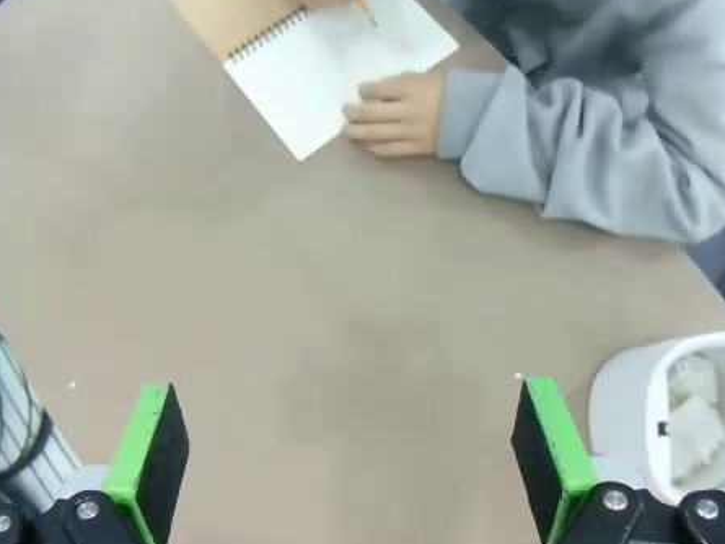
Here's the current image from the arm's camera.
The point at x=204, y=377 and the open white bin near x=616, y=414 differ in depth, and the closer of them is the open white bin near x=616, y=414.
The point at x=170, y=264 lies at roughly 55.8 centimeters from the camera.
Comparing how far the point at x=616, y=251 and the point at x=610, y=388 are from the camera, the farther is the point at x=616, y=251.
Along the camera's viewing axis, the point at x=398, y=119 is 53.1 centimeters out.
